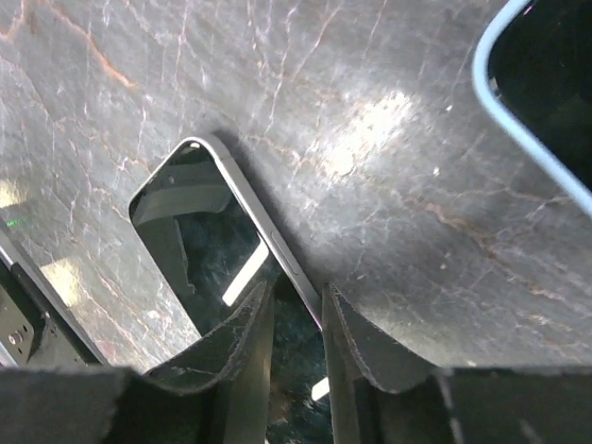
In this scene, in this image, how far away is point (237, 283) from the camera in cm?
16.8

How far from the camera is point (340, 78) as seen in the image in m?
0.125

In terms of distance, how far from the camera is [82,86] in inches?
7.82

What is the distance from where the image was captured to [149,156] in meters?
0.186

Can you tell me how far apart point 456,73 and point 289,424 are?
0.153m

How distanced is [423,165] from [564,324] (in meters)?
0.058

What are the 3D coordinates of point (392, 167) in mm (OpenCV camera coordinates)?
(29, -16, 124)

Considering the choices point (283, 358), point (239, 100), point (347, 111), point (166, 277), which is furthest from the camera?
point (166, 277)

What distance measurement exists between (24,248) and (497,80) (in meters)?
0.319

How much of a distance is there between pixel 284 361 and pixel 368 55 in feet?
0.393

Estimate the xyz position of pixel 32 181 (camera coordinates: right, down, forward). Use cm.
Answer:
(-16.2, -2.5, 25.8)

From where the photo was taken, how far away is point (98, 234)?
9.17 inches

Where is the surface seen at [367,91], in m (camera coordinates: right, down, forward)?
(0.021, -0.038, 0.121)

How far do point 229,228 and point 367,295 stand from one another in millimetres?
59

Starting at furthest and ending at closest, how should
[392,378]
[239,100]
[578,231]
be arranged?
[239,100], [578,231], [392,378]

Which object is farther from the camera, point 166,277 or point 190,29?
point 166,277

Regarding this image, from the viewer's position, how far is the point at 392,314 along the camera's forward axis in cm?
14.0

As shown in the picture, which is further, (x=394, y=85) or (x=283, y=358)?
(x=283, y=358)

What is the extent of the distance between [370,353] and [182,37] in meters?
0.131

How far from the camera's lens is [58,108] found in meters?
0.216

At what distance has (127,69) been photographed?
0.177 metres

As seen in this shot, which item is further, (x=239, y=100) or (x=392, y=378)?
(x=239, y=100)

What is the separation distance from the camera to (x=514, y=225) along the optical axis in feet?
0.359
